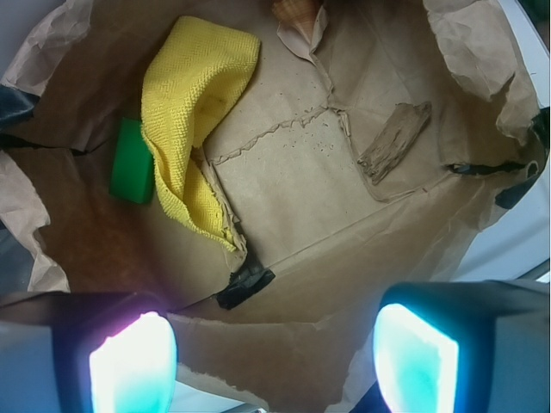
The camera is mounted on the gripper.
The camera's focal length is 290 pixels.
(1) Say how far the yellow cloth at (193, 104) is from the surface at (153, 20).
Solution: 0.066 metres
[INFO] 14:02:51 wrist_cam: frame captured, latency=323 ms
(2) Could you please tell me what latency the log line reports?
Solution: 323 ms
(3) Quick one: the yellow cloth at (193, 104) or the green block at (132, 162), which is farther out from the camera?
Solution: The green block
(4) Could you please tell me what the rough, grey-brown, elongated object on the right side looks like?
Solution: It looks like a piece of wood or bark.
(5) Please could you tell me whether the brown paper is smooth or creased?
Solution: It is creased.
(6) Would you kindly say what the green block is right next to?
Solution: The yellow cloth.
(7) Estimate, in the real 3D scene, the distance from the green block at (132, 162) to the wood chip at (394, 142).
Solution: 0.196 metres
